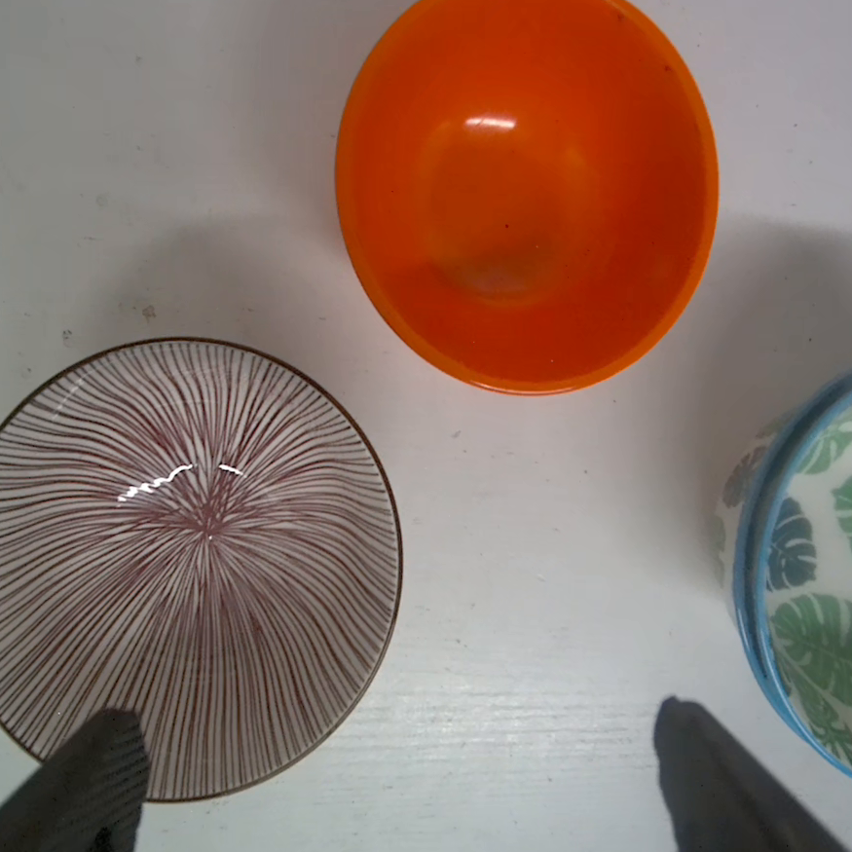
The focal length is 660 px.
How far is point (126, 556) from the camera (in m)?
0.21
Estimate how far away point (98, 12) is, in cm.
21.9
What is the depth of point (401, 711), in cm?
24.1
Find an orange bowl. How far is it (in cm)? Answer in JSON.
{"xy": [529, 177], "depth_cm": 23.0}
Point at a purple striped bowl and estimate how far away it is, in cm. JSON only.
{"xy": [177, 568], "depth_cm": 21.4}
